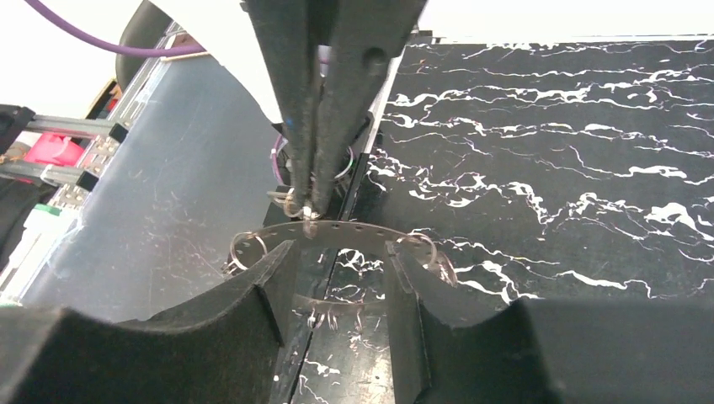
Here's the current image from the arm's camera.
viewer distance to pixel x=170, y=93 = 72.5 cm
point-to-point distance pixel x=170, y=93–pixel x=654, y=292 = 82.4 cm
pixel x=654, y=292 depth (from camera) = 35.6 cm
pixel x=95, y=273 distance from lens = 56.6 cm
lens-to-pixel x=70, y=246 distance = 60.9 cm
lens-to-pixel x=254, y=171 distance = 56.9 cm
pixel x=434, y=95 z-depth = 54.0 cm
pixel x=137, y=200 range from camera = 61.1 cm
